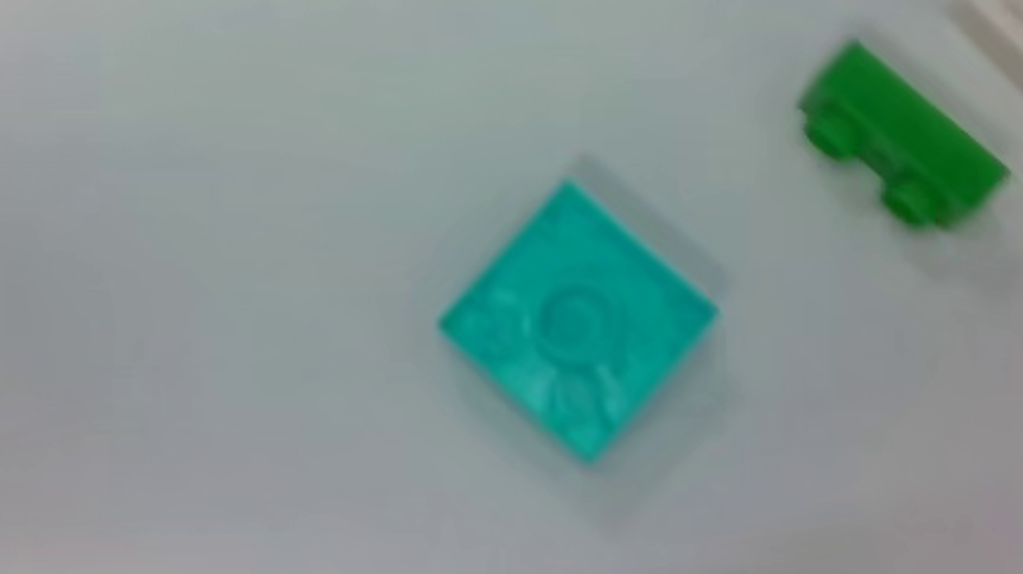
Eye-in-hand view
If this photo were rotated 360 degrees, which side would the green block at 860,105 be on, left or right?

Right

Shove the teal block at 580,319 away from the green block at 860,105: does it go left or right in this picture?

Left

